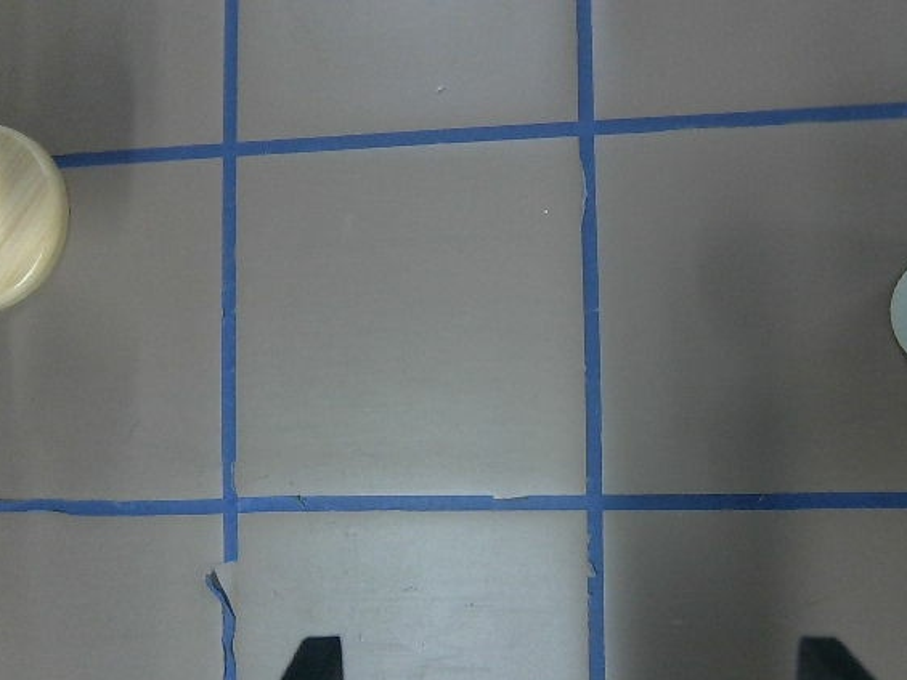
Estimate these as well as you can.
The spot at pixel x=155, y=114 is 0.0cm above the table.
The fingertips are 31.3cm off the table.
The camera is 47.5cm above the table.
